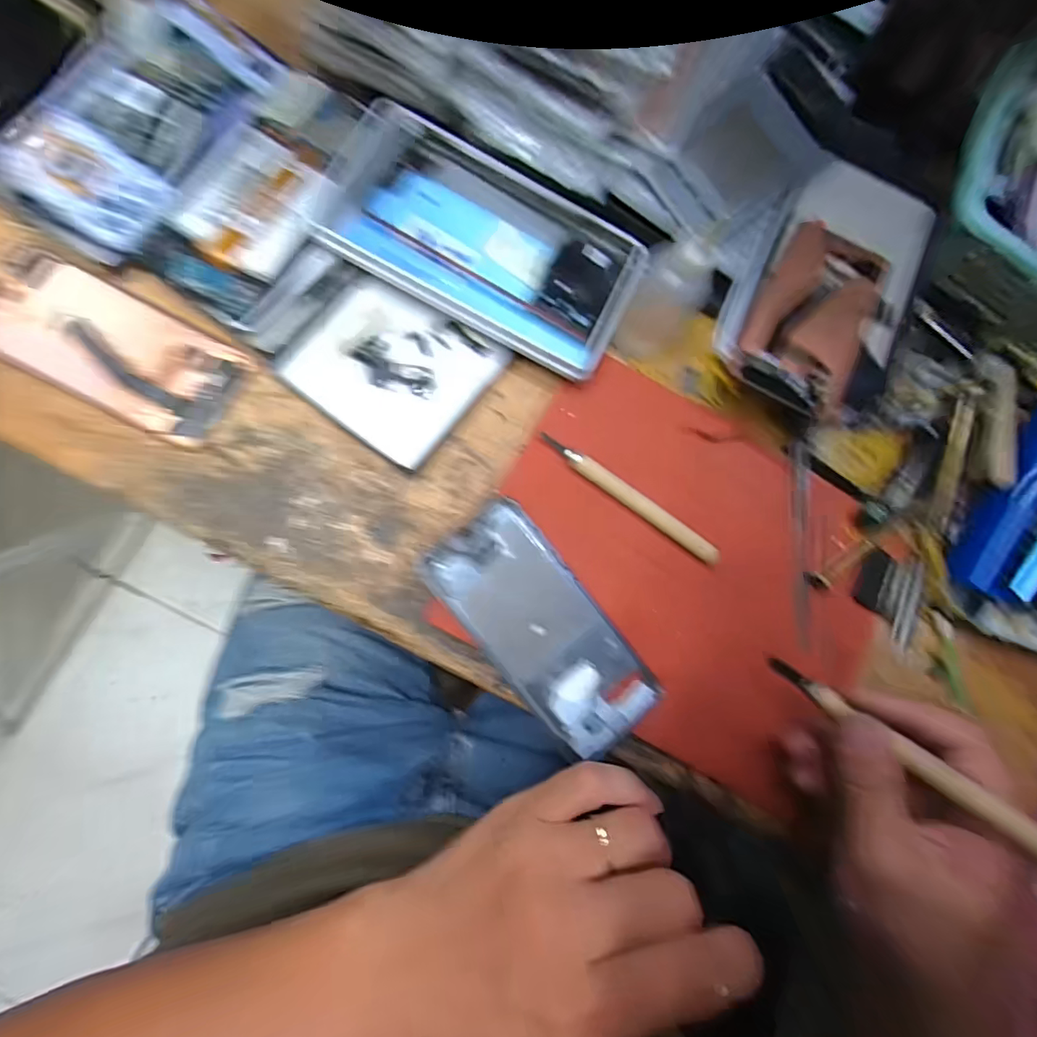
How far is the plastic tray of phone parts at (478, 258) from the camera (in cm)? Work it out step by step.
Edge pixels: (339, 164), (621, 318)
True span across the view ≈ 19.0 cm
Span in pixels = √((621 - 339)² + (318 - 164)²) = 321 px
Focal length ≈ 530 px
Distance from the camera = focal length · true span / span in pixels = 530 · 19.0 / 321 = 31.4 cm
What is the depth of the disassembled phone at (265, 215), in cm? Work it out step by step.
Edge pixels: (335, 89), (186, 297)
True span across the view ≈ 14.5 cm
Span in pixels = √((335 - 186)² + (297 - 89)²) = 256 px
Distance from the camera = focal length · true span / span in pixels = 530 · 14.5 / 256 = 30.0 cm
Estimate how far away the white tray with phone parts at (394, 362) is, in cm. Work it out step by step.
Edge pixels: (323, 311), (461, 418)
True span across the view ≈ 10.3 cm
Span in pixels = √((461 - 323)² + (418 - 311)²) = 175 px
Distance from the camera = focal length · true span / span in pixels = 530 · 10.3 / 175 = 31.2 cm
